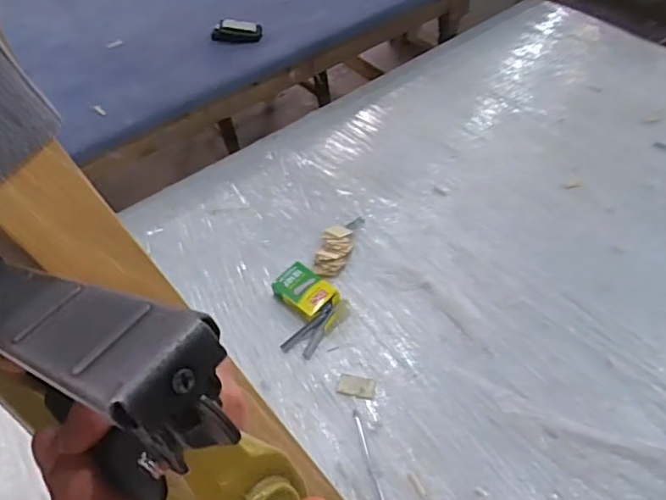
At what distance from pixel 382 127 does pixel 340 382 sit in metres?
0.70

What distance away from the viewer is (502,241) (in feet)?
3.58

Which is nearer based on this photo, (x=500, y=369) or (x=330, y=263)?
(x=500, y=369)

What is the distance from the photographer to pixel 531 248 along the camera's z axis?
42.30 inches

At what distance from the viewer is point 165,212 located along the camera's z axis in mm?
1213

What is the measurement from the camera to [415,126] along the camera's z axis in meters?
1.36

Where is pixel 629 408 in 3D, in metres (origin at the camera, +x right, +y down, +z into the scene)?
(0.470, 0.250, 0.861)

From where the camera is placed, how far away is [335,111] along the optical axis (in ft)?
4.67

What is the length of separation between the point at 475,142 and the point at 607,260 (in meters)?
0.40

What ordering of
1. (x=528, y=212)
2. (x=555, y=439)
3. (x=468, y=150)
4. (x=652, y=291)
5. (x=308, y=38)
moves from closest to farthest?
(x=555, y=439), (x=652, y=291), (x=528, y=212), (x=468, y=150), (x=308, y=38)

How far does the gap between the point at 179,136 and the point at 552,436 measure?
105.6cm

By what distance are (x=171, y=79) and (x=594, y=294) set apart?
104.6 centimetres

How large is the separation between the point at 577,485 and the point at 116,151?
3.688 feet

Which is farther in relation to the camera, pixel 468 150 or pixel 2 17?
pixel 2 17

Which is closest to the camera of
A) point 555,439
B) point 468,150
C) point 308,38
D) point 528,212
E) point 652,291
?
point 555,439

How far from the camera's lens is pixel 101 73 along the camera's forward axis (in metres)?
1.33

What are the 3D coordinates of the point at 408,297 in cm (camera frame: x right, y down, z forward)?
(14.3, 8.9, 102.5)

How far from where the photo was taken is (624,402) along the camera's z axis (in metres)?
0.87

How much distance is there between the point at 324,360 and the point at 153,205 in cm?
56.0

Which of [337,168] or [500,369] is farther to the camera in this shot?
[337,168]

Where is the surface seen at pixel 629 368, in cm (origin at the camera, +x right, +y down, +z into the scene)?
(49.3, 19.6, 90.2)

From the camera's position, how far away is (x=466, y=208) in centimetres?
114.3

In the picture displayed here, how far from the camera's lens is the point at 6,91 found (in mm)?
218
